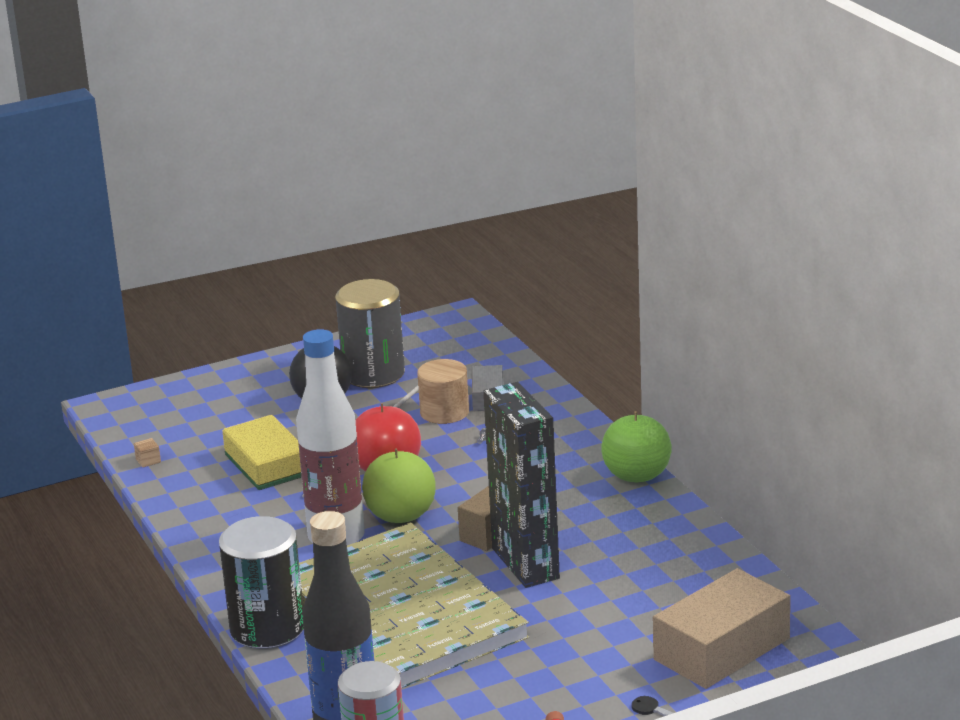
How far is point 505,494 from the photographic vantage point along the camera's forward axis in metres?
2.296

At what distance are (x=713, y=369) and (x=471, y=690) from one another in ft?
2.764

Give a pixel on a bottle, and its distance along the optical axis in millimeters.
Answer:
(328,440), 2332 millimeters

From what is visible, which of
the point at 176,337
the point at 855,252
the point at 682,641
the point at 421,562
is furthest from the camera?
the point at 176,337

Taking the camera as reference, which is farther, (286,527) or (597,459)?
(597,459)

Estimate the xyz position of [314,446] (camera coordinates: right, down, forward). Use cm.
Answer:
(-16.8, 8.8, 233.7)

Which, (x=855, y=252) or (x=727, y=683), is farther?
(x=855, y=252)

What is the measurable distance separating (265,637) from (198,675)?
4.402ft

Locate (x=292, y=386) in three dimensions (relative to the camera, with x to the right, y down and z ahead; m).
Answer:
(-0.215, 0.030, 2.650)

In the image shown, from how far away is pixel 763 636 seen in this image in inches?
85.53

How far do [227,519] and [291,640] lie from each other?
10.00 inches

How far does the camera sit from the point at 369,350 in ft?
8.767

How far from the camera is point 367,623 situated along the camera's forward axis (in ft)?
6.663

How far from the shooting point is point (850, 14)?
7.884ft

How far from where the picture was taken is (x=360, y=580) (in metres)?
2.300

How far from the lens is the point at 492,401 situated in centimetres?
226.9

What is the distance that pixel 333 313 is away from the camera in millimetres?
4622

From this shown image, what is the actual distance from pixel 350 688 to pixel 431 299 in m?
2.747

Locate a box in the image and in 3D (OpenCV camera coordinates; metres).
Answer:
[721, 628], at (0.224, 0.249, 2.136)
